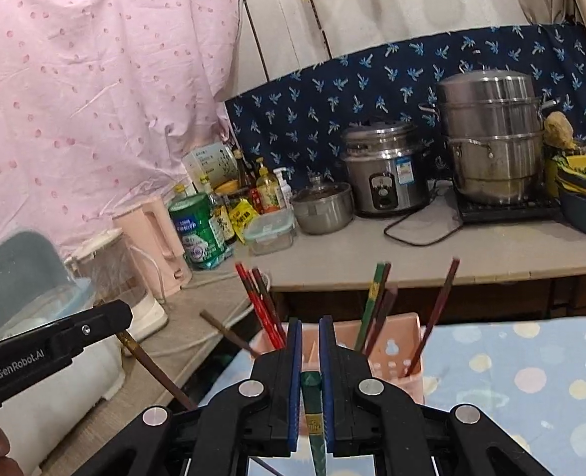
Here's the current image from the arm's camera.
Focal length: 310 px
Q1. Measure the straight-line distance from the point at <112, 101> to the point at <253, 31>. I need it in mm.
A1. 713mm

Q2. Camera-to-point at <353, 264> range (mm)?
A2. 697mm

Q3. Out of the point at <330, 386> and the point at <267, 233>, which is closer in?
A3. the point at <330, 386>

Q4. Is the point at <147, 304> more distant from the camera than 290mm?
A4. yes

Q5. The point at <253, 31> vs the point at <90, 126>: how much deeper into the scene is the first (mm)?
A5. 449mm

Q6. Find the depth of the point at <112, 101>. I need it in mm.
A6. 753mm

